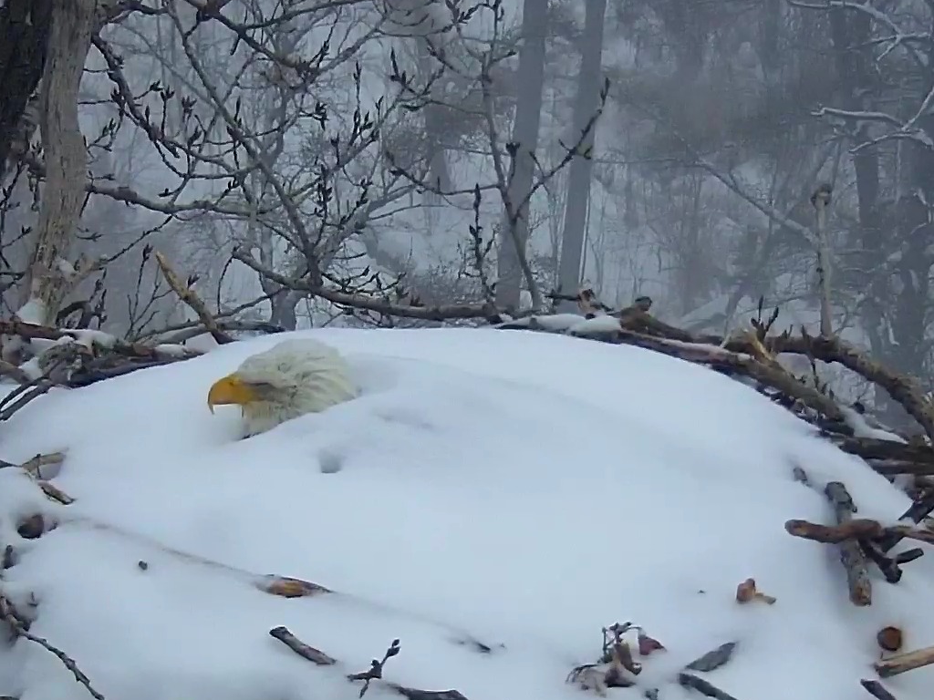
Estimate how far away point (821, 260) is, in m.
2.80
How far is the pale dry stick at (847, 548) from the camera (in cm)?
149.9
